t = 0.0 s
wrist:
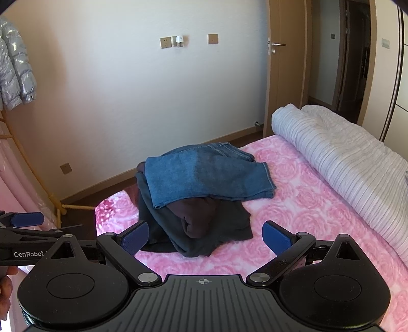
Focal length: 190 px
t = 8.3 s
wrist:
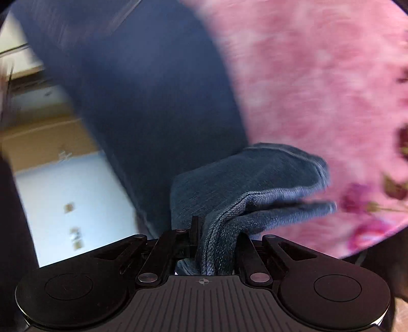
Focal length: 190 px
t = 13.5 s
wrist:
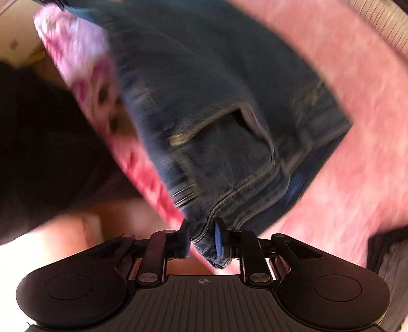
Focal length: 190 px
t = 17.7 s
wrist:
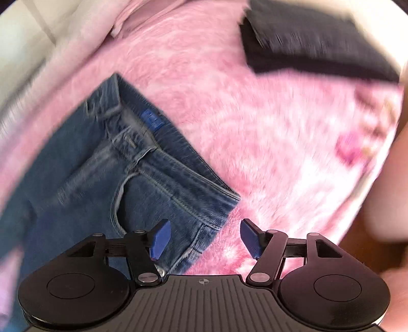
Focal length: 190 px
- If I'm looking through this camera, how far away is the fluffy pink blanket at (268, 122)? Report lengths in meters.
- 0.253 m
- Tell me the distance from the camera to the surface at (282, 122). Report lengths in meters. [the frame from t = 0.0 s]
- 0.741 m
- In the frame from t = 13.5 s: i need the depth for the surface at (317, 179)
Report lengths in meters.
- 0.284 m
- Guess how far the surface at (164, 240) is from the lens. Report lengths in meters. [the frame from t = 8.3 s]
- 0.085 m
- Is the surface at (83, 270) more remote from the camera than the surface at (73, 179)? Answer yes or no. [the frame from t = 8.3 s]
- no
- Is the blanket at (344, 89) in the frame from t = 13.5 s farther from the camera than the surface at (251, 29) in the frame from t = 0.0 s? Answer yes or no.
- no
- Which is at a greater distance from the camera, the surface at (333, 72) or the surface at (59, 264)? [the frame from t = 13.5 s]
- the surface at (333, 72)
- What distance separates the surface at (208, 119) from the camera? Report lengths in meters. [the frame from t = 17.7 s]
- 0.271 m
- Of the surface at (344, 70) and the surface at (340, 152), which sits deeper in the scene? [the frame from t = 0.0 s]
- the surface at (344, 70)
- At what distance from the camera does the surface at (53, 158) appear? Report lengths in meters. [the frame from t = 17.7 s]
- 0.307 m
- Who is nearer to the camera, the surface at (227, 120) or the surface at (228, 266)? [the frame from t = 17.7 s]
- the surface at (228, 266)
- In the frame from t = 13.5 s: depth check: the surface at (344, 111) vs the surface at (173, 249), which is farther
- the surface at (344, 111)
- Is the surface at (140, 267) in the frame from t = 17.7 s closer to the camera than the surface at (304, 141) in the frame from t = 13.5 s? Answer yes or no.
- yes
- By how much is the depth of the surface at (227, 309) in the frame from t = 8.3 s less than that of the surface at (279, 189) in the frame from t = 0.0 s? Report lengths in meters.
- 0.536 m
